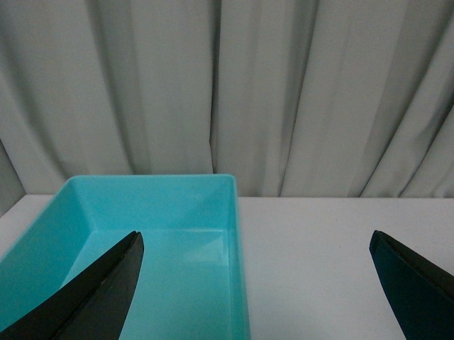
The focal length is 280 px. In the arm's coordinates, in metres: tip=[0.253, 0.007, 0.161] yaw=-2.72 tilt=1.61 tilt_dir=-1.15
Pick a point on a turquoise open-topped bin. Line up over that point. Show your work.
Turquoise open-topped bin: at (238, 248)
Where the gripper would land: below the image
Gap right in the image ~ 0.005 m
Gap up in the image ~ 0.134 m
Image right, in the arm's axes = (cos(yaw), sin(yaw)) = (cos(-2.72), sin(-2.72)) = (-0.912, -0.409)
Image up, in the arm's axes = (-sin(yaw), cos(yaw)) = (0.409, -0.912)
Move = gap right * image right + gap up * image up = 0.005 * (-0.912, -0.409) + 0.134 * (0.409, -0.912) = (0.050, -0.124) m
Goal = tip + move = (0.253, 0.007) + (0.050, -0.124) = (0.303, -0.117) m
Length of the move = sqrt(0.050**2 + (-0.124)**2) = 0.134 m
Lined up before moving (within 0.02 m)? 0.134 >= 0.02, so no
